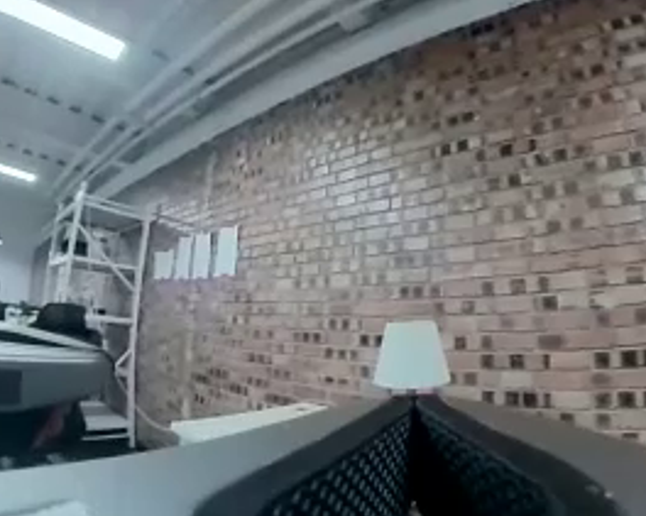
Based on this photo, what's the distance between the surface at (150, 302) and the surface at (299, 328) in m?
~1.64 meters
Quick one: depth of the surface at (321, 42) in m?
~1.98 meters
For this image, determine the depth of the surface at (417, 223). Report lengths in m.
~1.34 meters
Quick check: how far is the surface at (417, 223) from the surface at (539, 377) in m?
~0.69 meters
Depth to the surface at (150, 302), please. Report lengths in m.
~2.80 meters
